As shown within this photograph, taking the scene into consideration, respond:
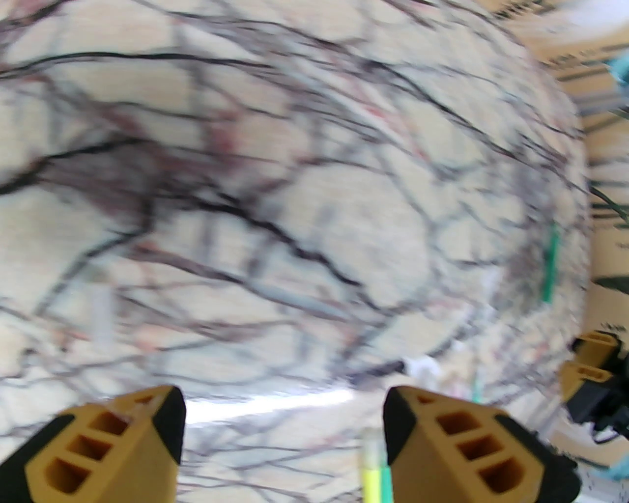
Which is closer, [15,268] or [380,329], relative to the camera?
[15,268]

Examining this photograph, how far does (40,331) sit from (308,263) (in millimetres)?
164

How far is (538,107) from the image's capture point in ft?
1.115

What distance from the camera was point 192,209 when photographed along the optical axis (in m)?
0.169

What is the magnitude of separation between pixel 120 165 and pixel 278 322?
0.410 ft

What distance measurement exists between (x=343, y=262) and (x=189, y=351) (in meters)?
0.107

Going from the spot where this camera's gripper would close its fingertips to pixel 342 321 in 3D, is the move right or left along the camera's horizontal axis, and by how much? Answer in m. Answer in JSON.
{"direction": "right", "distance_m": 0.042}

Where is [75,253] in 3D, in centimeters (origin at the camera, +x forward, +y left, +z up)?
(14.5, 11.0, -0.6)

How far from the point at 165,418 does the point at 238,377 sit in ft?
0.365

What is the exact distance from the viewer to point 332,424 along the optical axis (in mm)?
207

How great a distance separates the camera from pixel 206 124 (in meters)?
0.170

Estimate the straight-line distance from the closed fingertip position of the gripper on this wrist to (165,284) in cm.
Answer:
9.6

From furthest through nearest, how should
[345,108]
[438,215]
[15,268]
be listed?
[438,215] > [345,108] > [15,268]

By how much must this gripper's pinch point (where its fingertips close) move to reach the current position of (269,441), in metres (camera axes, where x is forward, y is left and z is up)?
(0.097, 0.006, -0.088)

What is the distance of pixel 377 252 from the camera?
0.705 ft

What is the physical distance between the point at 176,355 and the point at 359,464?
0.181 metres

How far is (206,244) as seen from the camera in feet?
0.565

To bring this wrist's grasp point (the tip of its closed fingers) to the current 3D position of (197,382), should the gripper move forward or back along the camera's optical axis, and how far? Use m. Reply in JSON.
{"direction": "forward", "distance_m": 0.079}

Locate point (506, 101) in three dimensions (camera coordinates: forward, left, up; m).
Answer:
(0.292, -0.264, 0.167)

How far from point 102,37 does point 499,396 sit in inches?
20.47

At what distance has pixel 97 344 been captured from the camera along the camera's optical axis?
0.490ft

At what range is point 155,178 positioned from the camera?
16.1 cm

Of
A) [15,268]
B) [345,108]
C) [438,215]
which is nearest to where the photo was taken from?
[15,268]

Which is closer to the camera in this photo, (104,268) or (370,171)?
(104,268)

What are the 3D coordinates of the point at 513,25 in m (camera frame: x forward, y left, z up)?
(0.338, -0.384, 0.363)

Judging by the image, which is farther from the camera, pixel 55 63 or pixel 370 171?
pixel 370 171

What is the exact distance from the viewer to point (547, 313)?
35.1 cm
